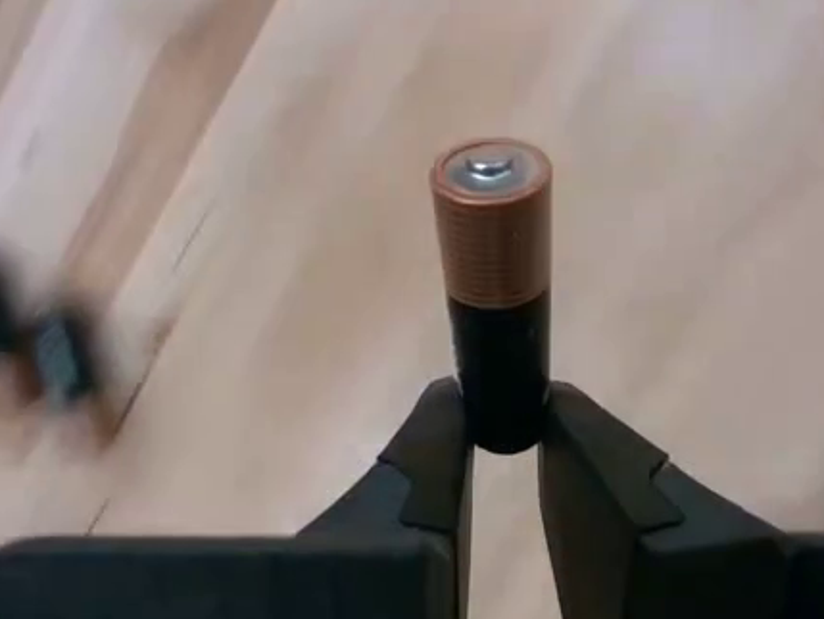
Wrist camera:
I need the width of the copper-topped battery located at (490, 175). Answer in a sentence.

The copper-topped battery located at (490, 175) is approximately 1.4 centimeters in width.

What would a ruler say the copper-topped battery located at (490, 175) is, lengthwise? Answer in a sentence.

The longest visible dimension of the copper-topped battery located at (490, 175) is 2.1 centimeters.

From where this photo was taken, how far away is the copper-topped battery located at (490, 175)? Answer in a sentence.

In this image, the depth of the copper-topped battery located at (490, 175) is roughly 7.4 centimeters.

